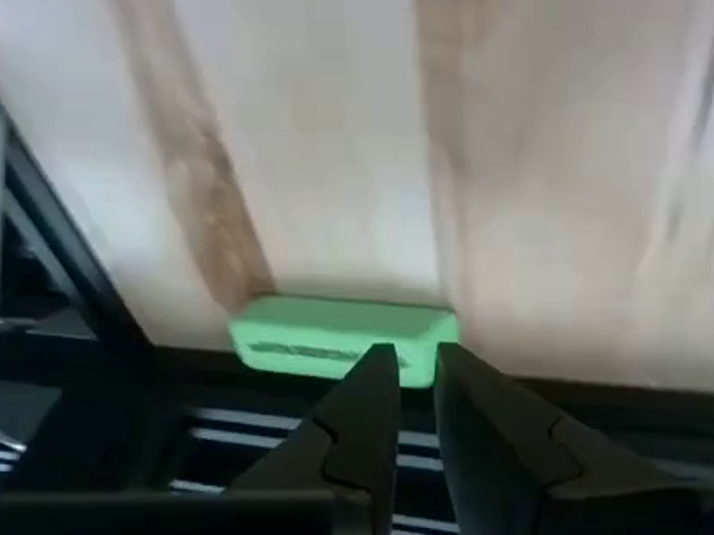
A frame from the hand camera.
The camera sees the surface at (184, 166) at a depth of 5 inches.
From the viewpoint of this photo, the surface at (32, 248) is 7 inches away.
Depth-wise, of the surface at (98, 304) and the surface at (326, 203), the nearer is the surface at (326, 203).
The photo places the green block located at (336, 338) at a depth of 6 inches.
The surface at (506, 361) is at a depth of 6 inches.
From the lens, the surface at (486, 311) is about 5 inches away.
A straight line from the green block located at (336, 338) to the surface at (506, 361) would be 2 inches long.
The surface at (527, 255) has a depth from the camera of 5 inches.
